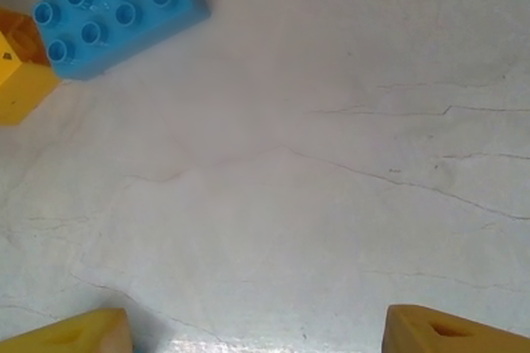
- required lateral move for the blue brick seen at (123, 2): left
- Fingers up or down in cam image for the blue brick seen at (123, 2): up
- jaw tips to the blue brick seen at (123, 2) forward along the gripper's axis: 12.7 cm
